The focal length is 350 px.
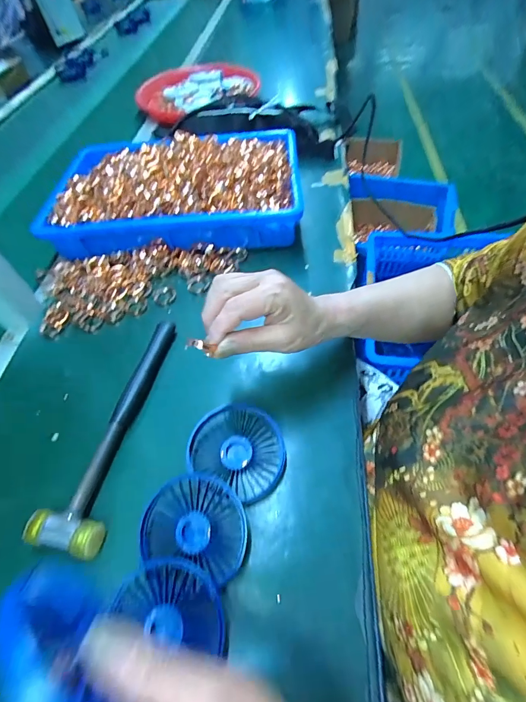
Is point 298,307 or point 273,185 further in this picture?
point 273,185

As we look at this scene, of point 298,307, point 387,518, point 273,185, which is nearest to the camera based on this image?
point 387,518

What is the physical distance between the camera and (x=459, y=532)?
189 millimetres

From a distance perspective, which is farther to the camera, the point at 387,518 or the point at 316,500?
the point at 316,500

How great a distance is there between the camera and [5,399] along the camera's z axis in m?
0.37

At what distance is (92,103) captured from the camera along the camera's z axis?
0.95m

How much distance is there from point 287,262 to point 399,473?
0.33 metres

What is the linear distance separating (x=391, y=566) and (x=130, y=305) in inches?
15.27

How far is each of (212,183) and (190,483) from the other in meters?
0.37

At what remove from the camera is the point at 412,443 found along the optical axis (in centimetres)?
24.2

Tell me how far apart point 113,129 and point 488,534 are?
1252 mm

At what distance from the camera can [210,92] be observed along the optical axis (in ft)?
2.57

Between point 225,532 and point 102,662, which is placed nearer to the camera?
point 102,662

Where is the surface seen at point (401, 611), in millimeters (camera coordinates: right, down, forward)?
(82, 155, 209)

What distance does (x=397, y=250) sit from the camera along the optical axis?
1039 millimetres

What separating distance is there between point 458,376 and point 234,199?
0.35 m

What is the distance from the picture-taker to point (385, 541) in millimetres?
241

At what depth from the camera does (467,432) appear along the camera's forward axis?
212 mm

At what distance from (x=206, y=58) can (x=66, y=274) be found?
1.37 meters

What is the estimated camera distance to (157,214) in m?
0.46

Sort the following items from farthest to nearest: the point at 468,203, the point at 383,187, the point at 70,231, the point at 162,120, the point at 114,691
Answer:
the point at 468,203 → the point at 383,187 → the point at 162,120 → the point at 70,231 → the point at 114,691

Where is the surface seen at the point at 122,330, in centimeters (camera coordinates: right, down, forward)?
(-17.3, -2.5, 43.0)

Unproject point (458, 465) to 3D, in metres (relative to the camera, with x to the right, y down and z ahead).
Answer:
(0.117, 0.068, 0.210)
